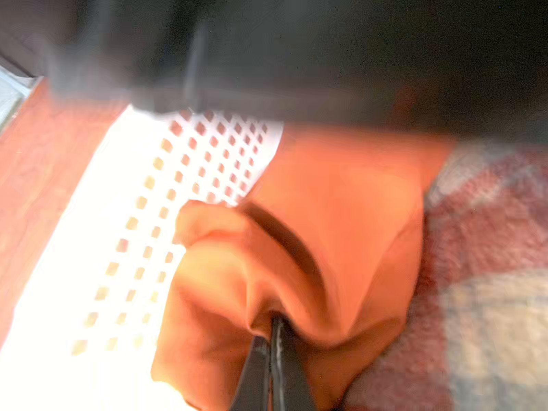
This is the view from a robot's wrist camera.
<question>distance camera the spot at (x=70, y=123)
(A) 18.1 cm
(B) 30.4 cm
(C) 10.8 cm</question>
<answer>B</answer>
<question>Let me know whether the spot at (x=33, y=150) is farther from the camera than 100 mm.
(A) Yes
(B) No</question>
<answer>A</answer>
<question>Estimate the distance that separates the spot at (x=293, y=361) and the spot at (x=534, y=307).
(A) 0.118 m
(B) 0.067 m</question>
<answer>B</answer>
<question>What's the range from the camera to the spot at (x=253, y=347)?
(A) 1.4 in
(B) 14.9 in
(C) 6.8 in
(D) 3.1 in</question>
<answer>D</answer>
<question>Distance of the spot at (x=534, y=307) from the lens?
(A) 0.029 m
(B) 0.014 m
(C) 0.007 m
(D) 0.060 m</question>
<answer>D</answer>
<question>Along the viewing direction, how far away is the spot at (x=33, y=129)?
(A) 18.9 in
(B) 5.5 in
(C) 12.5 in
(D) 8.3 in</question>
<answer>C</answer>
